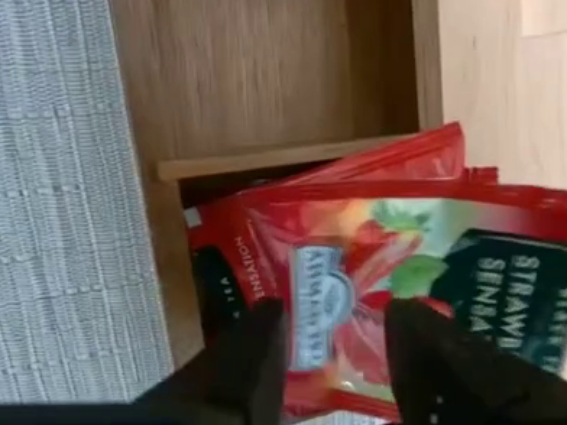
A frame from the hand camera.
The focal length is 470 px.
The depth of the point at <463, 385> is 3 inches.
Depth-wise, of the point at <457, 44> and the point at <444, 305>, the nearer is the point at <444, 305>.
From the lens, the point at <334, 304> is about 4 inches away.
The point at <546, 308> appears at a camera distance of 4 inches.
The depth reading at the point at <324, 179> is 4 inches.
